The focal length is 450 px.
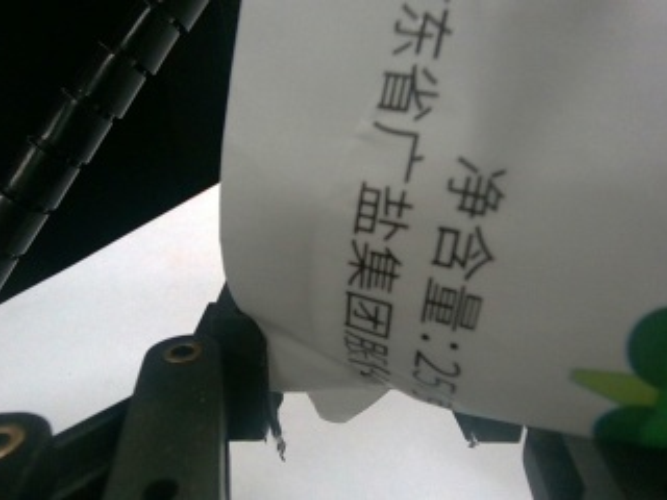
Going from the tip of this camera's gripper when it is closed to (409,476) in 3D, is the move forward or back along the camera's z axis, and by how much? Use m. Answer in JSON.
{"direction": "forward", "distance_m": 0.096}

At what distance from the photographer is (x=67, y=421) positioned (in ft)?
0.81

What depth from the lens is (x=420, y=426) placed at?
231 mm

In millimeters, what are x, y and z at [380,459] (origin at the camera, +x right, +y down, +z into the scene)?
(22, 100, 216)

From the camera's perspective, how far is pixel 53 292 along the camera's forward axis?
1.190 feet

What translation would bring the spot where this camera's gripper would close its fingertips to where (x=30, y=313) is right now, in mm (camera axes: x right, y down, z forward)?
(-240, 43, 227)

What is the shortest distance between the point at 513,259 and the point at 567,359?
1.4 centimetres

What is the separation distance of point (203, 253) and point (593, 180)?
1.246 ft

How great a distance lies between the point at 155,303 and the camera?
341 mm

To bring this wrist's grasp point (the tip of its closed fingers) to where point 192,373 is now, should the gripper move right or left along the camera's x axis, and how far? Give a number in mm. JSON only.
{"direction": "left", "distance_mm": 26}

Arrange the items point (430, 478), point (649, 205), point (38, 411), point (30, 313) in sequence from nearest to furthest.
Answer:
point (649, 205), point (430, 478), point (38, 411), point (30, 313)

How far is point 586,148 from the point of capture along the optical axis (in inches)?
1.95

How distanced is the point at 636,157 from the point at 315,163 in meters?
0.04

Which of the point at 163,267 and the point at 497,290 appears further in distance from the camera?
the point at 163,267

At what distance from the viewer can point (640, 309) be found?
51mm

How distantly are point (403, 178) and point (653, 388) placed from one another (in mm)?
38

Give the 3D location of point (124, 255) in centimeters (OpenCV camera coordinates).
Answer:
(-19.3, 0.5, 40.9)

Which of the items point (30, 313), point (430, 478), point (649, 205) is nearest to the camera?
point (649, 205)

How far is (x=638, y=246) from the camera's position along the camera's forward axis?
1.95 inches

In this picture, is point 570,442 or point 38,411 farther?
point 38,411

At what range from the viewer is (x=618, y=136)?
0.05 metres

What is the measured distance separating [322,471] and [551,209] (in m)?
0.20

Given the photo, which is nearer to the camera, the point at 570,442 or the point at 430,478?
the point at 570,442

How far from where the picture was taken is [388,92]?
0.192 feet

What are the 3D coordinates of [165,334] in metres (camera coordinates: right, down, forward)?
(-0.116, 0.058, 0.307)

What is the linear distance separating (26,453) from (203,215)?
0.43 meters

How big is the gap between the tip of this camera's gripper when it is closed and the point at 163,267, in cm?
31.1
